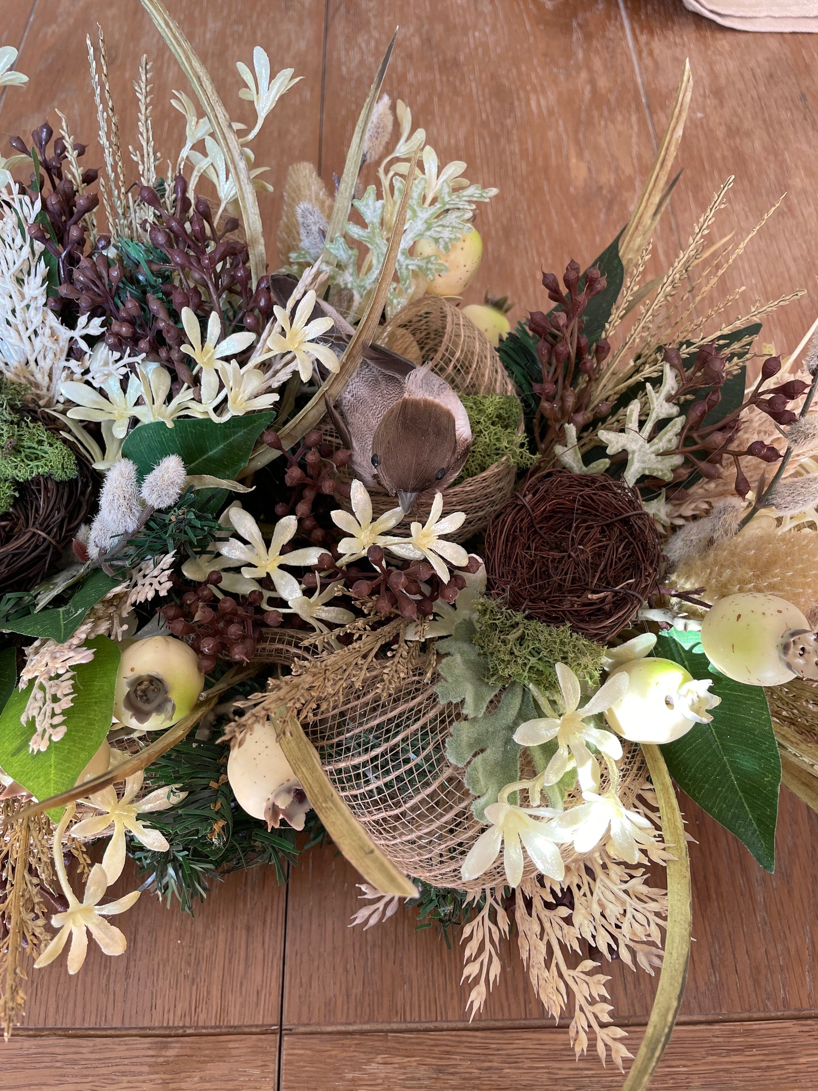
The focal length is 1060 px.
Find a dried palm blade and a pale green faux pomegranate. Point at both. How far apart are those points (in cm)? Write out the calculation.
Dried palm blade: pixel (350, 349), depth ≈ 36.8 cm
Pale green faux pomegranate: pixel (659, 702), depth ≈ 36.8 cm
Gap across the image ≈ 16.3 cm
Depth gap = 36.8 - 36.8 = 0.0 cm
Total distance = sqrt(gap across the image^2 + depth gap^2) = sqrt(16.3^2 + 0.0^2) = 16.3 cm
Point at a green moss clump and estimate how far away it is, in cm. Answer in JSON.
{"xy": [532, 649], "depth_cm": 37.5}
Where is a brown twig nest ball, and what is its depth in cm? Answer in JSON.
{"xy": [575, 552], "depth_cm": 37.3}
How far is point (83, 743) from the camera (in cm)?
36.7
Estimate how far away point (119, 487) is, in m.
0.364
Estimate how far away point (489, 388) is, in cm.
42.4
